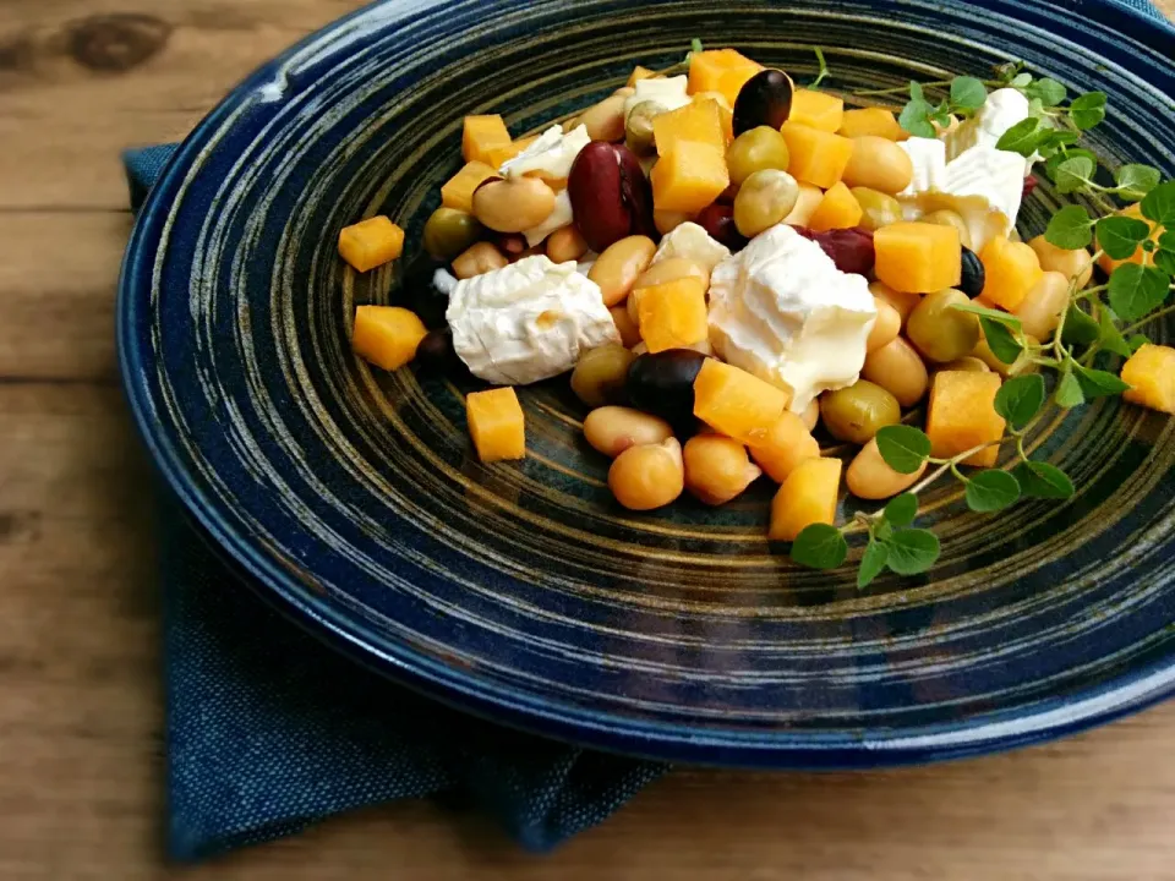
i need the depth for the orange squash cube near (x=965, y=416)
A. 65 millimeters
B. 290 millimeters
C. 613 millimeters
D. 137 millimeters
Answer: B
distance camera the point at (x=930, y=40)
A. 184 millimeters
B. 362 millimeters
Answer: B
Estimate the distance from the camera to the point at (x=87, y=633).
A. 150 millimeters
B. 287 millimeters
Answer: B
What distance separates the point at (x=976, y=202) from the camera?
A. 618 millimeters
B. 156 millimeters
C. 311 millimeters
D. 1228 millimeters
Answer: C
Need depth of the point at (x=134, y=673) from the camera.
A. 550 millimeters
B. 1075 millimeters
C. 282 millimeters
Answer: C
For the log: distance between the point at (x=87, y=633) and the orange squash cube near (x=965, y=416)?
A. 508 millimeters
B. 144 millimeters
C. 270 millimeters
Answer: B
